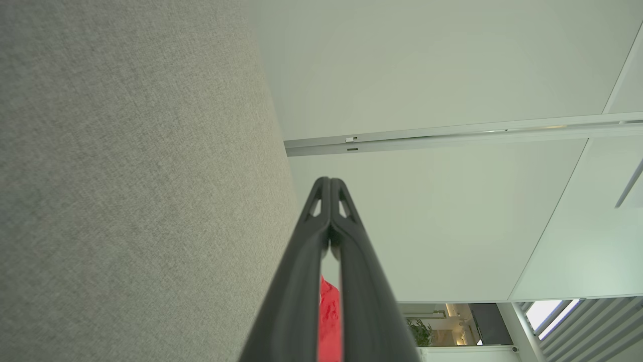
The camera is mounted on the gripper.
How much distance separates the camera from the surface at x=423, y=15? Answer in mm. 558 millimetres.
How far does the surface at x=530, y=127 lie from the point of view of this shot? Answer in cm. 66.6 centimetres.
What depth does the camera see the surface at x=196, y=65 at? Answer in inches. 8.1 inches.
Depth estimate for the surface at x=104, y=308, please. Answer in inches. 5.0 inches.
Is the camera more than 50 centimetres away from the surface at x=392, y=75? Yes.
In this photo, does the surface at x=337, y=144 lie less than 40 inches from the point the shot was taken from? Yes.
